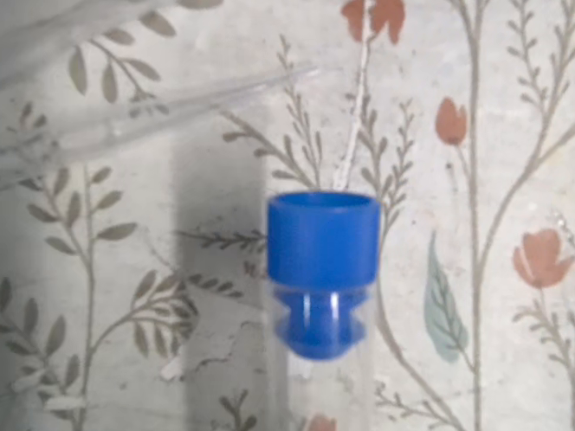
is the camera less than 8.7 cm away from the surface at x=94, y=46
Write 1 for yes and 0 for no.
=> 0
is the camera less than 20 cm away from the surface at x=117, y=125
Write 1 for yes and 0 for no.
=> 1
is the camera less than 30 cm away from the surface at x=547, y=73
Write 1 for yes and 0 for no.
=> 1
is the camera less than 7 cm away from the surface at x=282, y=142
Write 1 for yes and 0 for no.
=> 0
is the camera less than 20 cm away from the surface at x=186, y=25
Write 1 for yes and 0 for no.
=> 1
is the camera less than 25 cm away from the surface at x=173, y=237
Write 1 for yes and 0 for no.
=> 1
How far does the surface at x=68, y=106 lie from the point of view of this shot in cm? Leave out the unit.
=> 11.4
